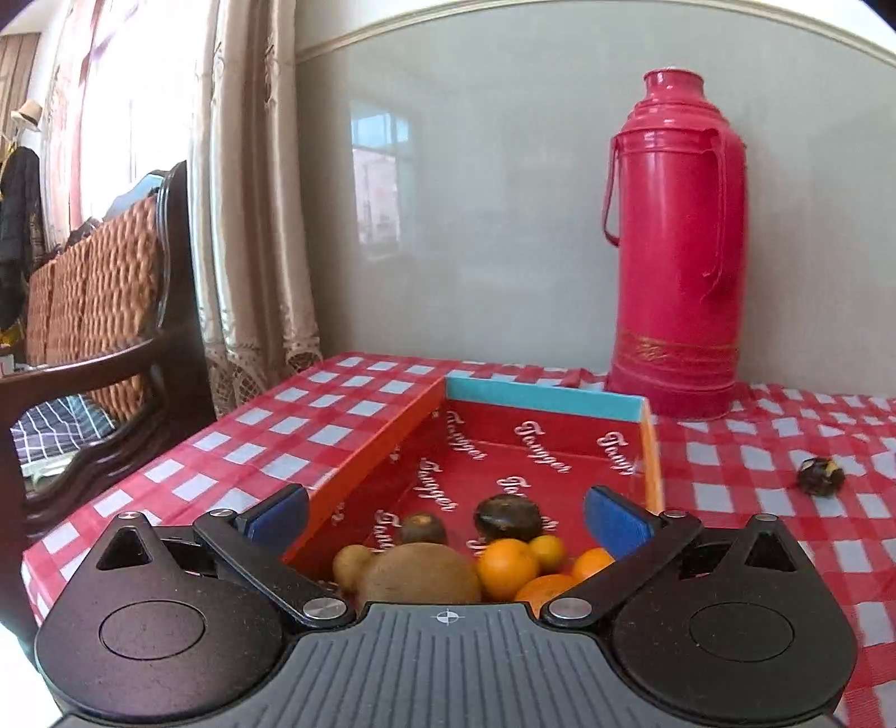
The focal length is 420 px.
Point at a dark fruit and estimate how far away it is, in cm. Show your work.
Pixel: (502, 517)
Edges: (473, 516), (541, 518)
Size in the image = sqrt((541 - 473)^2 + (518 - 516)^2) = 68 px
Actual size: about 3.9 cm
Depth = focal length * actual size / size in the image = 420 * 3.9 / 68 = 24.1 cm
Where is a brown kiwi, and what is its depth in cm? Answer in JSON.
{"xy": [409, 572], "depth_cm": 17.4}
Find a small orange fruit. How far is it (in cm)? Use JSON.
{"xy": [505, 567], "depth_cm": 18.2}
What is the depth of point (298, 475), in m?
0.32
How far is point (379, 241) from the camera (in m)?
0.61
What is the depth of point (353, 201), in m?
0.61
